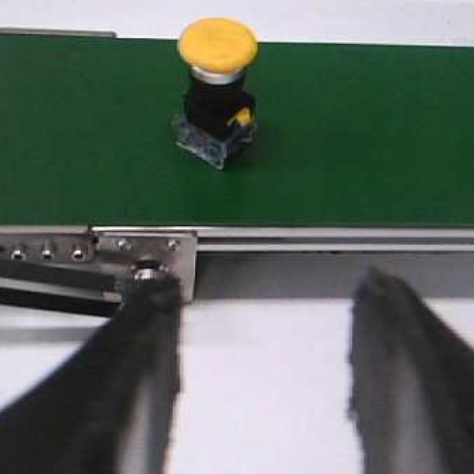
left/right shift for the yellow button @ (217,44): left 23 millimetres
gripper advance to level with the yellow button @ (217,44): 249 millimetres
